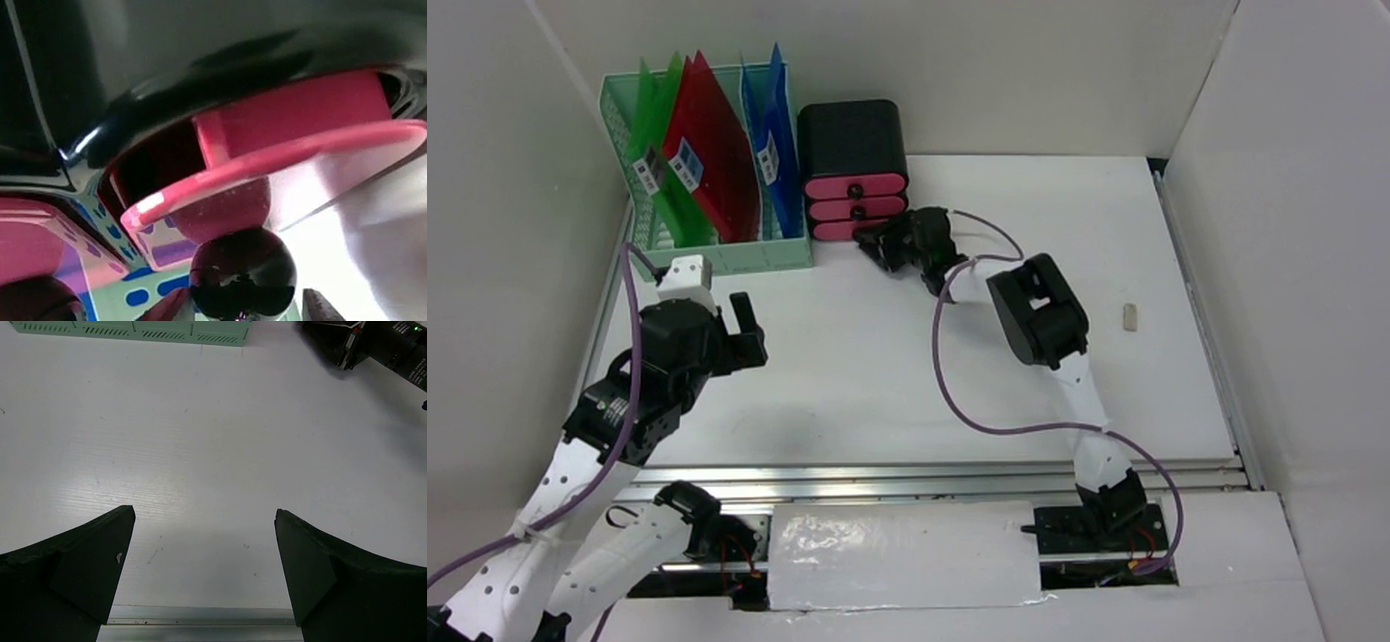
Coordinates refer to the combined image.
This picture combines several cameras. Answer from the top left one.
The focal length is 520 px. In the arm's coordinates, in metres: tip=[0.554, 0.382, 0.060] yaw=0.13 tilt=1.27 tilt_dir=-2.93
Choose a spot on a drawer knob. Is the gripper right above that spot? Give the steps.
Drawer knob: at (244, 279)
Going straight down, the gripper lands at: (355, 272)
Offset right in the image ≈ 0.002 m
Offset up in the image ≈ 0.016 m
Image right, in the arm's axes = (cos(yaw), sin(yaw)) = (cos(0.13), sin(0.13)) = (0.992, 0.130)
Image up, in the arm's axes = (-sin(yaw), cos(yaw)) = (-0.130, 0.992)
Move = offset right × image right + offset up × image up = 0.002 × (0.992, 0.130) + 0.016 × (-0.130, 0.992) = (0.000, 0.016) m
Target = tip + move = (0.554, 0.382) + (0.000, 0.016) = (0.554, 0.398) m
Distance to move = √(0.000² + 0.016²) = 0.016 m
Lined up (within 0.02 m)? 0.016 < 0.02, so yes
